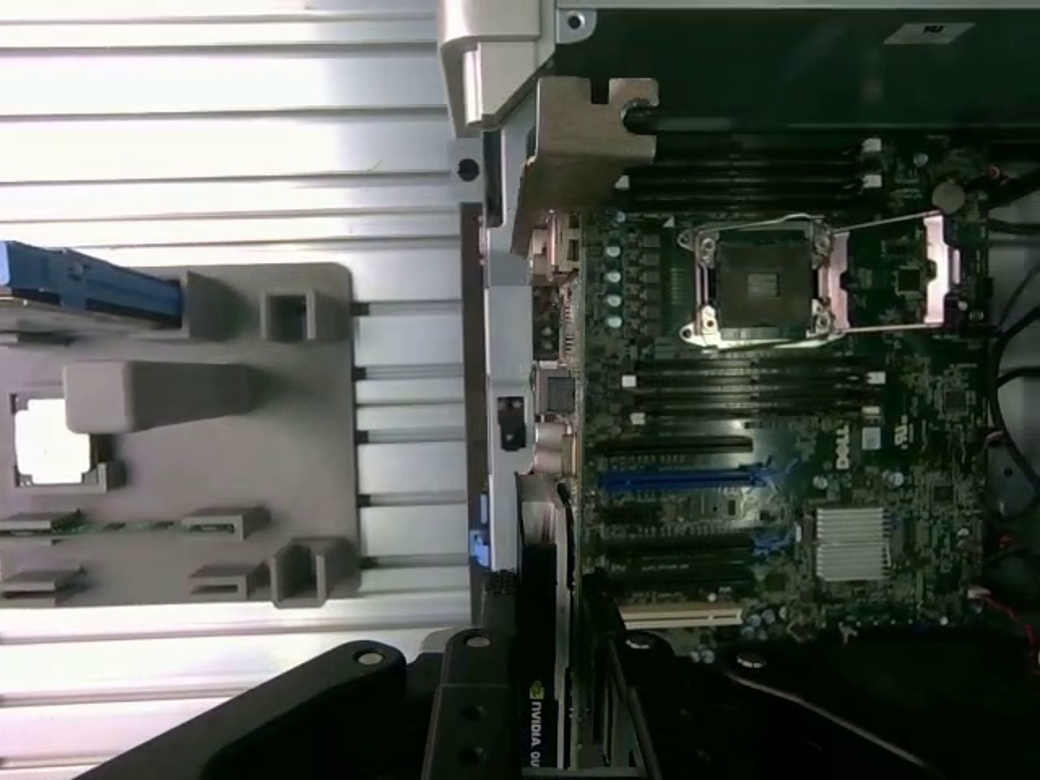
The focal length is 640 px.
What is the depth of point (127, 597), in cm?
39.1
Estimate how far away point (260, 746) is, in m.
0.079
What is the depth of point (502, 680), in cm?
9.4
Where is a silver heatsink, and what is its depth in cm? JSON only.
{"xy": [850, 535], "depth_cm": 38.6}
